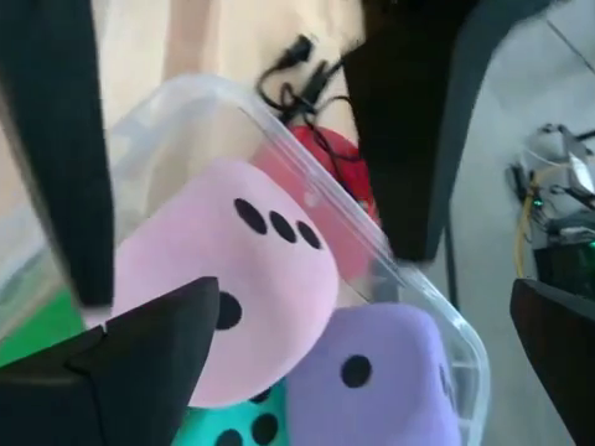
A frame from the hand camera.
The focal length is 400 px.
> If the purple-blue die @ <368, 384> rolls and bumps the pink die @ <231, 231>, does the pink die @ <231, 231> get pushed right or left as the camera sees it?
left
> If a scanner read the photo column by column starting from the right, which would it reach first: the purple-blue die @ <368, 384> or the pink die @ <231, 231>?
the purple-blue die
